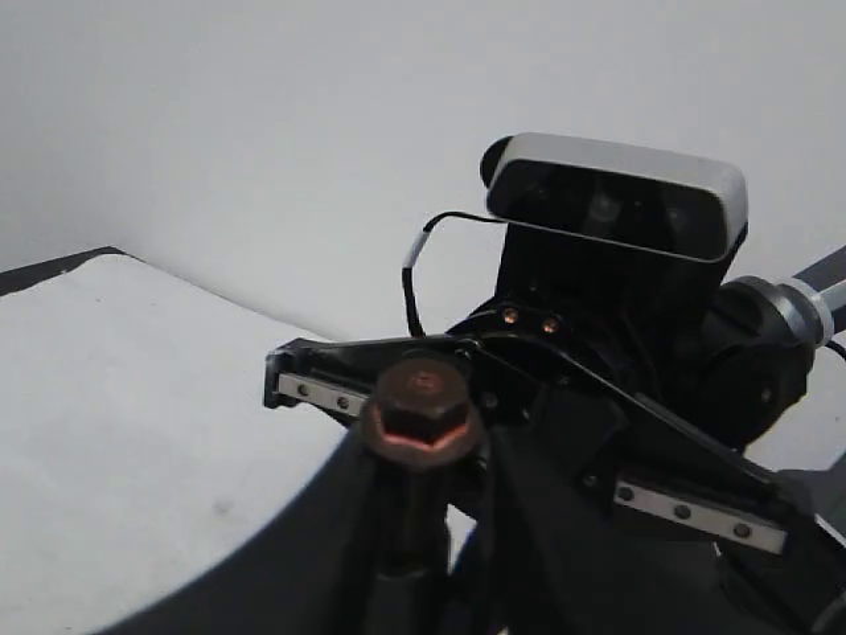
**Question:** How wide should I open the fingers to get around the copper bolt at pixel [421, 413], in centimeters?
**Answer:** Best guess: 1.8 centimeters.

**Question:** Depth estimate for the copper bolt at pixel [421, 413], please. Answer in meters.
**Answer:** Maybe 0.102 meters.

